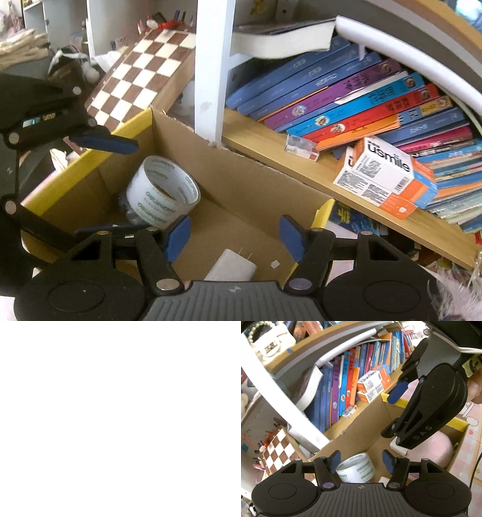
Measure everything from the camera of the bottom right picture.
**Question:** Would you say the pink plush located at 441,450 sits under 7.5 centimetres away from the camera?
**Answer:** No

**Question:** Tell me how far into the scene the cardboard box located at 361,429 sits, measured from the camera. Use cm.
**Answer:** Approx. 27.3 centimetres

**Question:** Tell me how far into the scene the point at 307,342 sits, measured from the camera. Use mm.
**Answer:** Approx. 191 millimetres

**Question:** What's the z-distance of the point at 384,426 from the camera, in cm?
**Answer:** Approx. 32.1 centimetres

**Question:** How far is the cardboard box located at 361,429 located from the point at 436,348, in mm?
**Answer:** Approx. 231 millimetres

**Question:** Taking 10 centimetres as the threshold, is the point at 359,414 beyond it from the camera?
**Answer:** Yes

